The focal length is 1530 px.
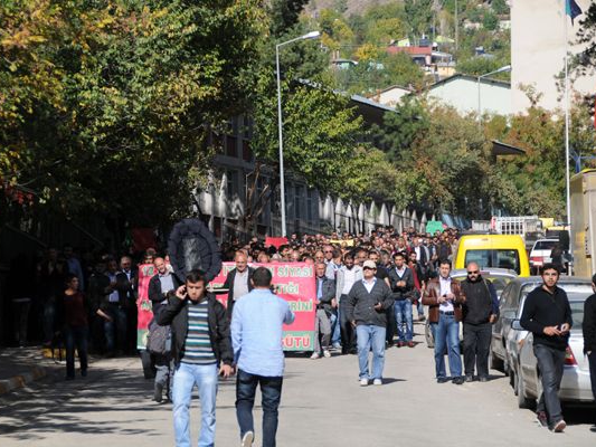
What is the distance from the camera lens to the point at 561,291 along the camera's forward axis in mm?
17405

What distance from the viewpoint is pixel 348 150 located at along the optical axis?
61.5 metres

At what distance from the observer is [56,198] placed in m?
28.1

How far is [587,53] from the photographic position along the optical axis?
64.3 meters

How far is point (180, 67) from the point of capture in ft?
112

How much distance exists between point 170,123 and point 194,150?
7286mm

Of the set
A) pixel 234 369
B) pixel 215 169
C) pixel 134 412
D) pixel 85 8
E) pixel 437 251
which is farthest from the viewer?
pixel 215 169

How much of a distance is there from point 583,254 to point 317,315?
5206 mm

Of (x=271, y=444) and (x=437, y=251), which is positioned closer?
(x=271, y=444)

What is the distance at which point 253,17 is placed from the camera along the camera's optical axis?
141 ft

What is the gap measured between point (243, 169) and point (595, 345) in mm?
50491

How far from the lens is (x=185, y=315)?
42.1 ft

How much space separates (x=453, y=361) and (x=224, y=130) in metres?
25.6

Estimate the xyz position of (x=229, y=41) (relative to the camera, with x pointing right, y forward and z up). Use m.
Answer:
(-1.94, 43.58, 5.17)

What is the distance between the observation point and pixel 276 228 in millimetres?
70494

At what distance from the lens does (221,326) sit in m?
12.9

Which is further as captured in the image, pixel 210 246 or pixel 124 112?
pixel 124 112

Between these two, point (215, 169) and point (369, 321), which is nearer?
point (369, 321)

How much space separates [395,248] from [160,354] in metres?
23.9

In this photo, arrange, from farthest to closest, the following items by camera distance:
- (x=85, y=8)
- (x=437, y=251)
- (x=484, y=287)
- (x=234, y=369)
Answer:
(x=437, y=251)
(x=85, y=8)
(x=484, y=287)
(x=234, y=369)

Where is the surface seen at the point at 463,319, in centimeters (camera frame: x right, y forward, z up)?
(242, 2246, -140)

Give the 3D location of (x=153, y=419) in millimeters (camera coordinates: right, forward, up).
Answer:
(-1624, 17219, -2209)

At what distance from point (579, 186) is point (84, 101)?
10081mm
